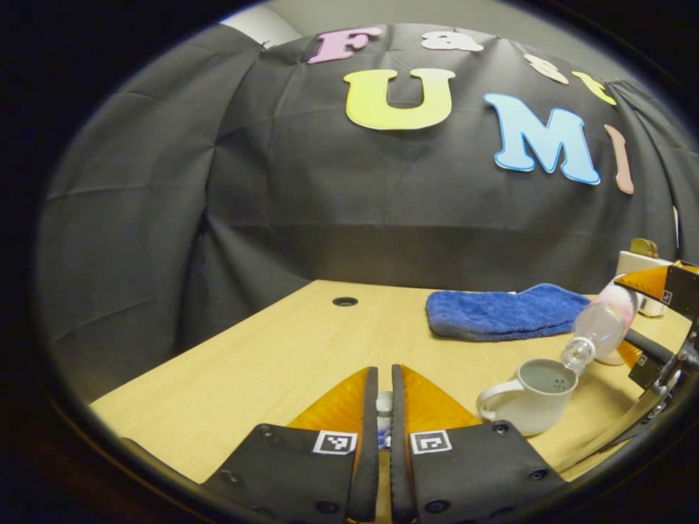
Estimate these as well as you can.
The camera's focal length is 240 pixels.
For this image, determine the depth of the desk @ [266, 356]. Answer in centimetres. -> 29.9
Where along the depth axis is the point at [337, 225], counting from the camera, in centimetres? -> 65.2
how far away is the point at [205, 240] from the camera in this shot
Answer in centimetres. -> 73.8
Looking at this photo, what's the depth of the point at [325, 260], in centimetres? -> 69.6
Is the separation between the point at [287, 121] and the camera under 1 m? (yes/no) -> yes
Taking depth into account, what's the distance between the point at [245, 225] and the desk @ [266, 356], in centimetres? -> 55.8
